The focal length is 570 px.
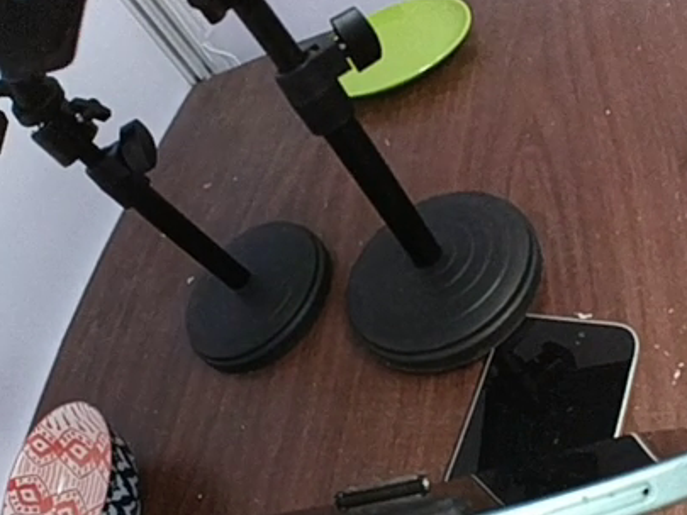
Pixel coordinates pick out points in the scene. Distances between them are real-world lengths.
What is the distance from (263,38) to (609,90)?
25.1 centimetres

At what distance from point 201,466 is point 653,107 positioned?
0.361 metres

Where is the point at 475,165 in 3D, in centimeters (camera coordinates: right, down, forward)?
(8.5, -6.1, 36.2)

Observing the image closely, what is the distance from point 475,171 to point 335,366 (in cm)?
15.3

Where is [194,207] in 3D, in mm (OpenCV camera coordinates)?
(-135, -46, 505)

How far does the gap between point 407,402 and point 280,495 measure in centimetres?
8.5

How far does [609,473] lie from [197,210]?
461 millimetres

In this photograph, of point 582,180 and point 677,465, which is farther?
point 582,180

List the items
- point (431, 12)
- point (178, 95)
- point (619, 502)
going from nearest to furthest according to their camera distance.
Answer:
point (619, 502)
point (431, 12)
point (178, 95)

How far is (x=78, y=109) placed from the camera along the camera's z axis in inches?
10.11

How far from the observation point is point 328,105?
8.85 inches

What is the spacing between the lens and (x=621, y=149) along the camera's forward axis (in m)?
0.311

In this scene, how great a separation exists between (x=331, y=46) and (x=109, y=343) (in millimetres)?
339

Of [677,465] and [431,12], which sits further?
[431,12]

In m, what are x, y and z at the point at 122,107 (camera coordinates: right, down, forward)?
(-0.264, -0.182, 0.636)

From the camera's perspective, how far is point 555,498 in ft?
0.239

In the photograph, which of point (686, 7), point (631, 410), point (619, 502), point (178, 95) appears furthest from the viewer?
point (178, 95)

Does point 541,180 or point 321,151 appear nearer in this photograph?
point 541,180

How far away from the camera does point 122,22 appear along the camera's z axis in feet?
2.121

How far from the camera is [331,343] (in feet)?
1.083

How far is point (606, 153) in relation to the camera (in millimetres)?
315

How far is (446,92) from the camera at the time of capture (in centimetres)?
42.7

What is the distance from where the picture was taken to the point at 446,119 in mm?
406
